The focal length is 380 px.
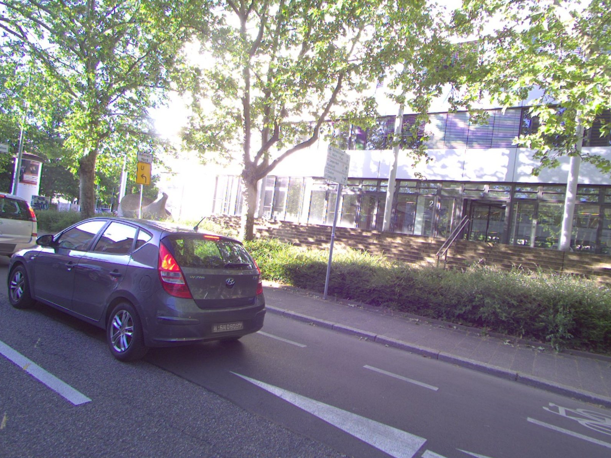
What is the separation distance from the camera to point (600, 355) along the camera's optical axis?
6192 mm

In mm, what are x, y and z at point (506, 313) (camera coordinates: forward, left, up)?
(7061, -3896, -1588)

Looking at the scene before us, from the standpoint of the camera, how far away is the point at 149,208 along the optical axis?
16.4 m

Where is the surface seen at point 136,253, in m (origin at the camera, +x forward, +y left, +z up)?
(4.25, 1.84, -0.27)

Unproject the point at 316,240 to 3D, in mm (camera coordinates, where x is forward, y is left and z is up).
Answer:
(18295, -530, -537)

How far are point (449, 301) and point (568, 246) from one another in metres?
9.23

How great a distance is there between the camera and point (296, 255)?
34.7ft

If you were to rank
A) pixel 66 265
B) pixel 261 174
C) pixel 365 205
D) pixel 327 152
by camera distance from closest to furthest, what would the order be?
pixel 66 265, pixel 327 152, pixel 261 174, pixel 365 205

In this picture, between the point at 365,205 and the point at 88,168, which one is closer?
the point at 88,168

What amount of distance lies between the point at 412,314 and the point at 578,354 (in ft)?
10.2

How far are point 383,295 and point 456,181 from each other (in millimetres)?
14094

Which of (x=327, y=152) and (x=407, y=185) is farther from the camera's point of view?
(x=407, y=185)

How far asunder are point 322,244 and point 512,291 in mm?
10749

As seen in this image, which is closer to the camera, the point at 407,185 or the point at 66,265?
the point at 66,265

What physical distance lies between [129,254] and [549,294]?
7.30 meters

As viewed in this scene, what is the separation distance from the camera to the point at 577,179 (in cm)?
1391

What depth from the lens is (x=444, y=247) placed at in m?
15.7

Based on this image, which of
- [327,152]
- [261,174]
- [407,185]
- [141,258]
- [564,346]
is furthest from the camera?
[407,185]

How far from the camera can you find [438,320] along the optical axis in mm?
7796

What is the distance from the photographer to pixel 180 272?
4045 mm

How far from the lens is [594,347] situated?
21.0 ft

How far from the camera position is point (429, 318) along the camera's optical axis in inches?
312

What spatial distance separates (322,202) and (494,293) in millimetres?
19664
